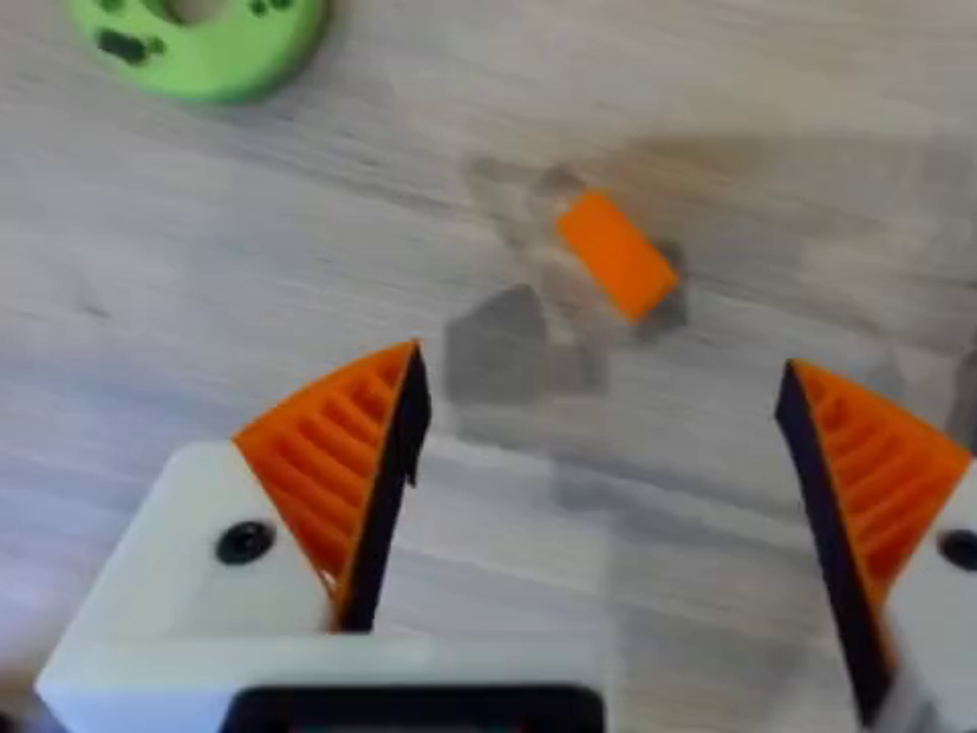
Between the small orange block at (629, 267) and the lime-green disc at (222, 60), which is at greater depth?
the lime-green disc
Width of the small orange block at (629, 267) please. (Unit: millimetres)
21 millimetres
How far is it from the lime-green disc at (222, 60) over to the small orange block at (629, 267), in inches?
7.1 inches
